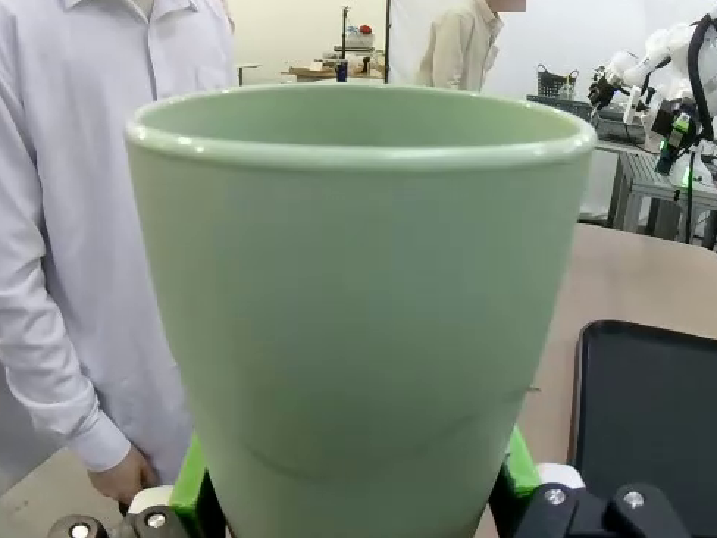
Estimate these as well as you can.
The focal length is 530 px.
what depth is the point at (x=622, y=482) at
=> 419 mm
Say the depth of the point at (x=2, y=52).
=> 445 mm
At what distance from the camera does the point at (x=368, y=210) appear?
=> 60 mm
